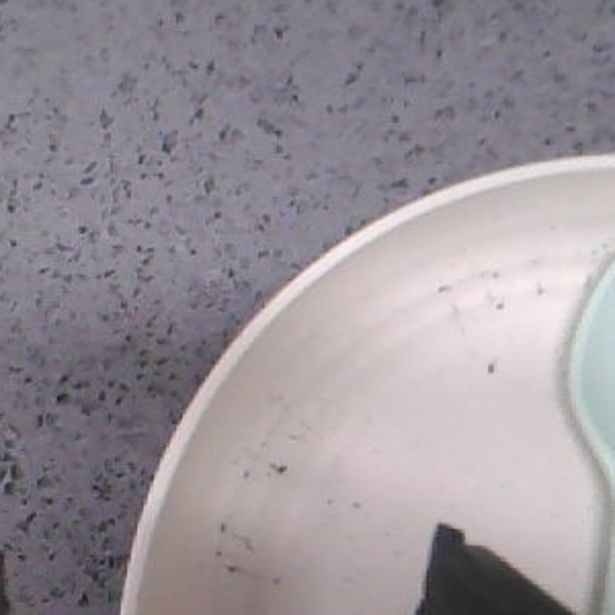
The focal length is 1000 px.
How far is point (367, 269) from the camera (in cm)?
20.0
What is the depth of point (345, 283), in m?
0.199
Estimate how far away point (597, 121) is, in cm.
23.0
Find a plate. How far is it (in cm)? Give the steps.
Location: (390, 404)
Edges: (208, 377), (590, 598)
Size in pixels = √((590 - 208)² + (598 - 377)²) = 441 px
Actual size ≈ 9.0 cm
Distance from the camera = focal length × actual size / size in pixels = 1000 × 9.0 / 441 = 20.4 cm
